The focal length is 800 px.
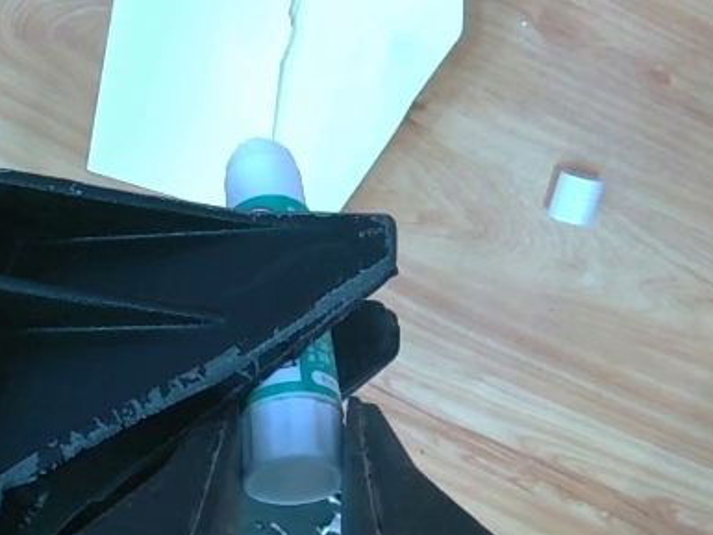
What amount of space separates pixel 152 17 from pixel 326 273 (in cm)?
28.1

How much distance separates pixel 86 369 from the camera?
0.133 metres

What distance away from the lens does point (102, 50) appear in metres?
0.387

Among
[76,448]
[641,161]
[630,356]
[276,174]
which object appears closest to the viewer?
[76,448]

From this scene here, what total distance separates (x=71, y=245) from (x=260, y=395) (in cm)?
4.9

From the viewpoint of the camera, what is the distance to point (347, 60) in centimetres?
37.7

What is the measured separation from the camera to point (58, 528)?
118mm

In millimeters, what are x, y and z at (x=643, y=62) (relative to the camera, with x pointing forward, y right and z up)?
(365, 124, 89)

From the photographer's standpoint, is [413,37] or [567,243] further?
[567,243]

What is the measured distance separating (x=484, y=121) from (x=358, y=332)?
237 millimetres

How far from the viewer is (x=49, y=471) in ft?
0.367

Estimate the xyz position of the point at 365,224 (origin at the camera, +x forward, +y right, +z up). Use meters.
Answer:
(0.151, 0.001, 0.008)

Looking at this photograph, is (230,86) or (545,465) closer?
(230,86)

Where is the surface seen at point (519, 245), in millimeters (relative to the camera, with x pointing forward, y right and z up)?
(393, 78, 10)

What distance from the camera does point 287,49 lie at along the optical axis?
378 millimetres

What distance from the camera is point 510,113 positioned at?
1.237 feet

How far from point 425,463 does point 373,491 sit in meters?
0.345

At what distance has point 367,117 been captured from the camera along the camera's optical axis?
14.88 inches

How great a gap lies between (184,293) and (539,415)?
0.310 meters

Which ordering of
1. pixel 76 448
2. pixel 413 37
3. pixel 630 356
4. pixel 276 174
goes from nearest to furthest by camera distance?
1. pixel 76 448
2. pixel 276 174
3. pixel 413 37
4. pixel 630 356

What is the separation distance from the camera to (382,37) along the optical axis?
37.3 centimetres

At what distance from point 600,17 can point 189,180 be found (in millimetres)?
204
